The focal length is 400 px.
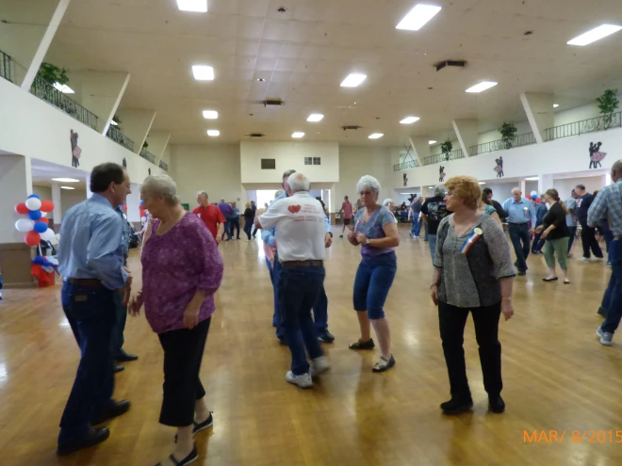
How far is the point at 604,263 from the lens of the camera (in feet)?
25.6

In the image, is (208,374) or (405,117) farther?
(405,117)

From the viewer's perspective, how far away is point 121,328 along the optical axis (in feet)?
11.2

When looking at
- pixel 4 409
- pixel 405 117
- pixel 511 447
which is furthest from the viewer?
pixel 405 117

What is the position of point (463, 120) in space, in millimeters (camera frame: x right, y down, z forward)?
(7357, -5416, 19114)

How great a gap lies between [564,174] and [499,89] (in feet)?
12.8

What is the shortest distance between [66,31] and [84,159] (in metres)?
2.79

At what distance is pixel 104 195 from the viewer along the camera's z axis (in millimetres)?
2278

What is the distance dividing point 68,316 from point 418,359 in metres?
2.56

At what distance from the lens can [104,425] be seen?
8.07 ft

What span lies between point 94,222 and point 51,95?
26.5 feet

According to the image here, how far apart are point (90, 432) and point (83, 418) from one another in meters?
0.10

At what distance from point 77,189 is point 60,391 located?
23.4 metres

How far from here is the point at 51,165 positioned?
27.3 feet

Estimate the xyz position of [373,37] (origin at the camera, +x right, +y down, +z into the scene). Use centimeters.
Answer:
(146, -455, 920)

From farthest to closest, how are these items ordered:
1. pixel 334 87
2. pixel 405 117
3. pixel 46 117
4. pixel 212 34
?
1. pixel 405 117
2. pixel 334 87
3. pixel 212 34
4. pixel 46 117

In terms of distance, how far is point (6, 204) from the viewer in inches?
271

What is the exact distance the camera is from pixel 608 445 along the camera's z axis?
6.87 ft

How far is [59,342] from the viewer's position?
159 inches

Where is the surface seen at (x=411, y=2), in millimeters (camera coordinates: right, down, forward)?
(1916, -4400, 7531)

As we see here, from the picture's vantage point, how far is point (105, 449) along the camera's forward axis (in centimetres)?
221

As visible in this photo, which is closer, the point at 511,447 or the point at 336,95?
the point at 511,447

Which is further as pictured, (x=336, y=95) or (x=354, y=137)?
(x=354, y=137)
